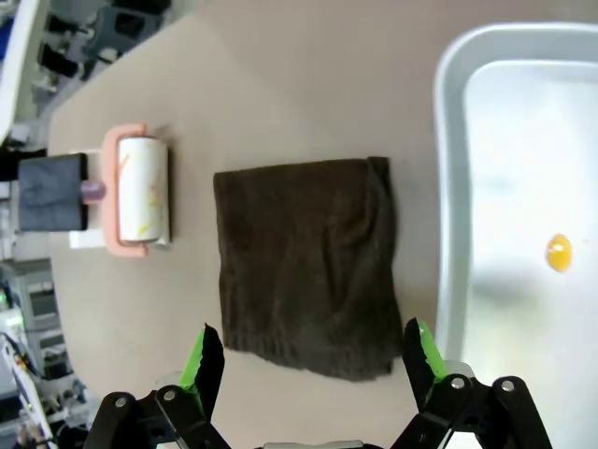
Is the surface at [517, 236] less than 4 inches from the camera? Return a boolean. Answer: false
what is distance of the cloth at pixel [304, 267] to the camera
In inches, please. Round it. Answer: 10 inches
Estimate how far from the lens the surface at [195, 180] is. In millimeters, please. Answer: 332 millimeters
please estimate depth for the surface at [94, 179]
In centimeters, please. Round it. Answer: 32 centimeters
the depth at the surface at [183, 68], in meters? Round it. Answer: 0.34 meters
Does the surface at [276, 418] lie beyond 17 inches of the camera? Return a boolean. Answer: false
